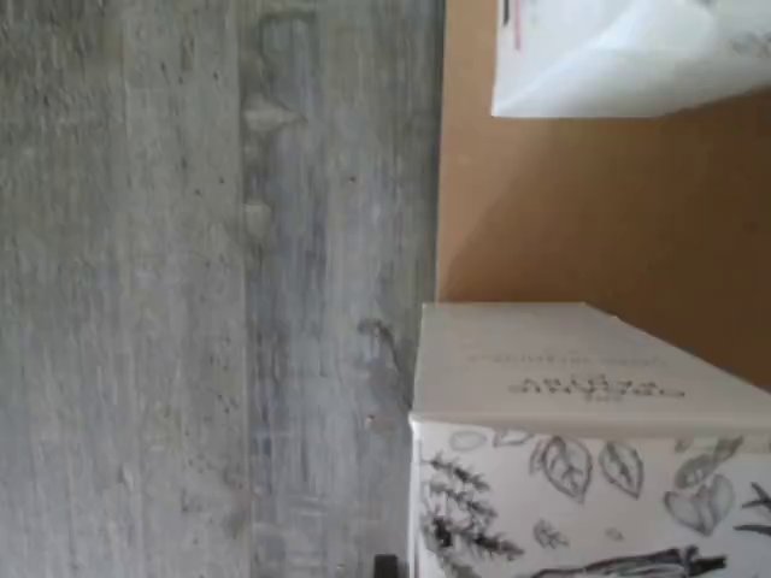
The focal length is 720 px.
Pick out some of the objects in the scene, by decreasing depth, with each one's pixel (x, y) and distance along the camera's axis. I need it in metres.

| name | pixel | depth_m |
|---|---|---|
| brown cardboard box | [663, 226] | 0.293 |
| white paper packet | [557, 58] | 0.179 |

